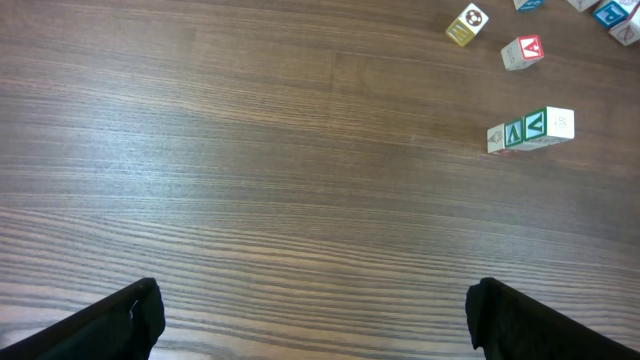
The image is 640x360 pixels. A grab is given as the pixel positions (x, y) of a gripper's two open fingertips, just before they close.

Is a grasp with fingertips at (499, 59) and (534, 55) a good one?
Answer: Yes

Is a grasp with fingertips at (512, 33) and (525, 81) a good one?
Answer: Yes

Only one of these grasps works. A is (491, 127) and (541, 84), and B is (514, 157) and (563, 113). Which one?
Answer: B

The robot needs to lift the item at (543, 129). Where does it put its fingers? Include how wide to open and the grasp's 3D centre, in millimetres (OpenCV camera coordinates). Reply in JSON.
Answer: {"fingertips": [[535, 102], [539, 160]], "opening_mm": 63, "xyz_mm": [229, -53, 341]}

